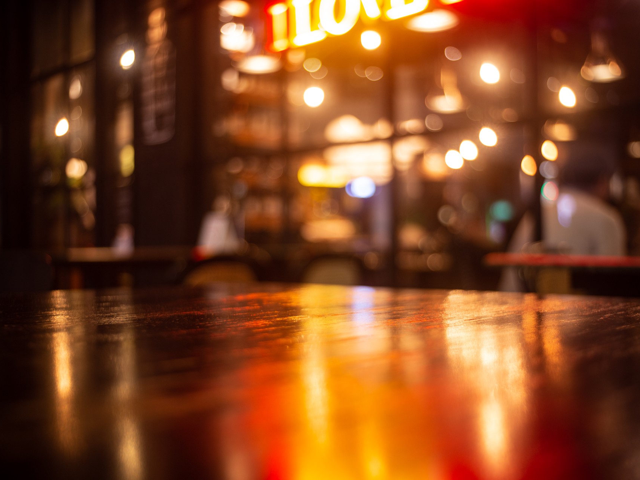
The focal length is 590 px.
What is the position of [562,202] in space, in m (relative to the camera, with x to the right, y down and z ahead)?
(1.45, -0.22, 3.52)

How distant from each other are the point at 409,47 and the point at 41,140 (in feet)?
15.6

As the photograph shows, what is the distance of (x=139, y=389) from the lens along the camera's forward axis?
1.24ft

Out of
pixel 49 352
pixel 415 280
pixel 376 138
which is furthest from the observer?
pixel 415 280

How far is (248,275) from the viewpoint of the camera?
3.15 m

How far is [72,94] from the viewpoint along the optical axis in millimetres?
7212

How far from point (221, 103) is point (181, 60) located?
598 millimetres

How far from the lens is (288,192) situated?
5820 millimetres

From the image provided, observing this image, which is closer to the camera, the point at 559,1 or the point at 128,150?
the point at 559,1

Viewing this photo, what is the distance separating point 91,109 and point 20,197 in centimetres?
154

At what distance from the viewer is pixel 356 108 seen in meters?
11.1

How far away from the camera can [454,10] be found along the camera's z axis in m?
3.70

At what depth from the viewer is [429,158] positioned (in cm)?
1019

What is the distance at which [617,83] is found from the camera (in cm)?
598

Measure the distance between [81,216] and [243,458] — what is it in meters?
7.82

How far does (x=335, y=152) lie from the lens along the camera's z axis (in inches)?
350

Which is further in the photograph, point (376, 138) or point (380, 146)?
point (380, 146)

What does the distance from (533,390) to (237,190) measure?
635cm

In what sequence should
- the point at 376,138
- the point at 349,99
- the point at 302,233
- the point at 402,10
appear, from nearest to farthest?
the point at 402,10
the point at 376,138
the point at 302,233
the point at 349,99

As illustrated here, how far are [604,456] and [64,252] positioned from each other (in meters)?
4.41

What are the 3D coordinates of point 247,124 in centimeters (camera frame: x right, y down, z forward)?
(-86, -137, 698)

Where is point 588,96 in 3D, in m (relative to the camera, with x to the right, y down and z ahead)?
(2.80, -1.50, 6.17)

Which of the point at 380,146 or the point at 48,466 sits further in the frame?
the point at 380,146
